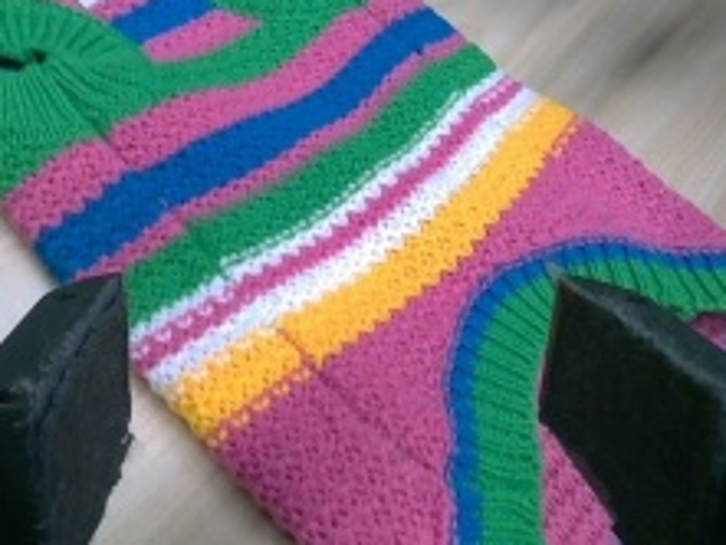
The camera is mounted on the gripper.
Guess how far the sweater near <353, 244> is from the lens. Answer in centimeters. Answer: 19.1cm
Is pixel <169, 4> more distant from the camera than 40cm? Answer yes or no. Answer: No
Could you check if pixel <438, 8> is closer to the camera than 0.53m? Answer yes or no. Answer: Yes
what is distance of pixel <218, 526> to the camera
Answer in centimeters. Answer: 14.8cm
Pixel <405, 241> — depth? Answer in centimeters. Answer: 19.5cm
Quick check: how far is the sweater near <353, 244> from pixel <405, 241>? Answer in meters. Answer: 0.015m
